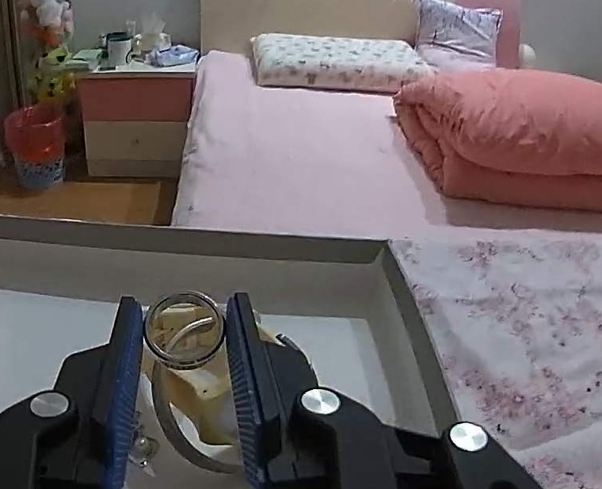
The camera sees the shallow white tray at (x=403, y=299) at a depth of 241 millimetres.
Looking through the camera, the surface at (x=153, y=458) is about 174 millimetres away.
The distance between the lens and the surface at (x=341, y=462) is 69 millimetres.
